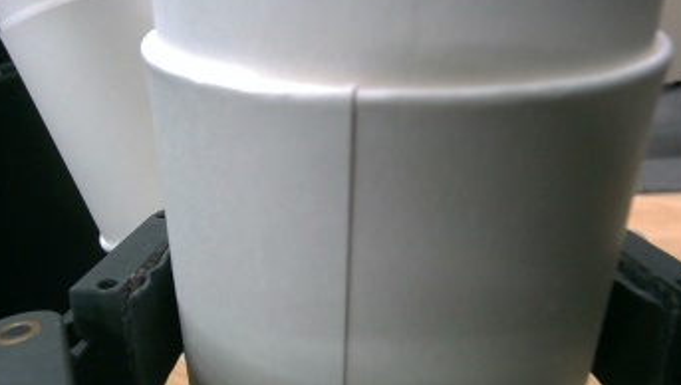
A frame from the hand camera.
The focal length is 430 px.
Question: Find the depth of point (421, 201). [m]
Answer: Estimated at 0.047 meters.

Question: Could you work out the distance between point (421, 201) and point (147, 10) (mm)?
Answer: Straight line: 178 millimeters.

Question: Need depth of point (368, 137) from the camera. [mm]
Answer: Approximately 44 millimeters.

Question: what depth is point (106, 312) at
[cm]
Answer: That's 6.4 centimeters.

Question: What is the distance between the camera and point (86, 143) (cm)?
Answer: Roughly 18.0 centimeters from the viewpoint.

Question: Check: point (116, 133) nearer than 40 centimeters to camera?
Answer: Yes.

